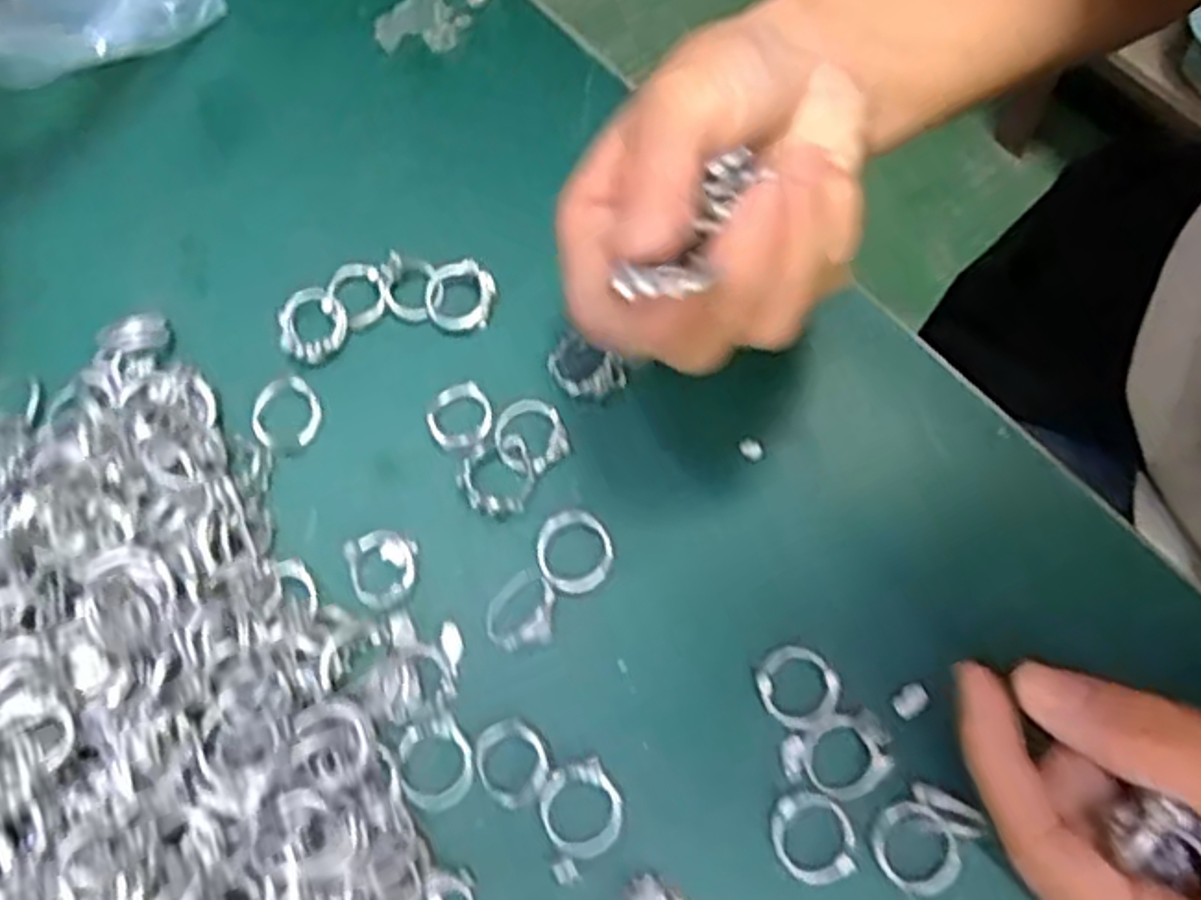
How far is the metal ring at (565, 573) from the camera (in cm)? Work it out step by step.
Edge pixels: (574, 509), (574, 596)
Real span ≈ 2.5 cm
Span in pixels = 596 - 509 = 87 px
Focal length ≈ 1040 px
Distance from the camera = focal length × real span / span in pixels = 1040 × 2.5 / 87 = 29.9 cm
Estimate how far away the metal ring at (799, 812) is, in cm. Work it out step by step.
Edge pixels: (813, 791), (813, 886)
Real span ≈ 2.4 cm
Span in pixels = 886 - 791 = 95 px
Distance from the camera = focal length × real span / span in pixels = 1040 × 2.4 / 95 = 26.3 cm
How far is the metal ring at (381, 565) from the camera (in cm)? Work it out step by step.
Edge pixels: (381, 529), (381, 610)
Real span ≈ 2.4 cm
Span in pixels = 610 - 529 = 81 px
Distance from the camera = focal length × real span / span in pixels = 1040 × 2.4 / 81 = 30.8 cm
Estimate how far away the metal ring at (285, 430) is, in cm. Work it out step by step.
Edge pixels: (286, 376), (286, 453)
Real span ≈ 2.4 cm
Span in pixels = 453 - 376 = 77 px
Distance from the camera = focal length × real span / span in pixels = 1040 × 2.4 / 77 = 32.4 cm
